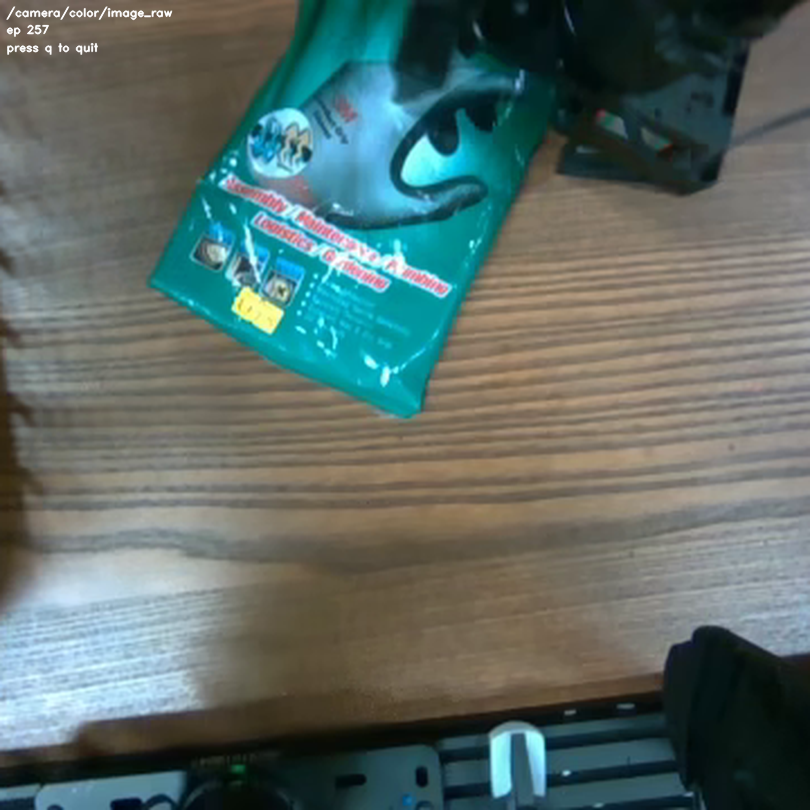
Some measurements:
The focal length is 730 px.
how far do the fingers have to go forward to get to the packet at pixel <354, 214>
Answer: Still 10.6 inches.
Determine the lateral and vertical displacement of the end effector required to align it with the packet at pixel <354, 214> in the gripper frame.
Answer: Needs 0.4 inches right and 0.2 inches up to point at the packet at pixel <354, 214>.
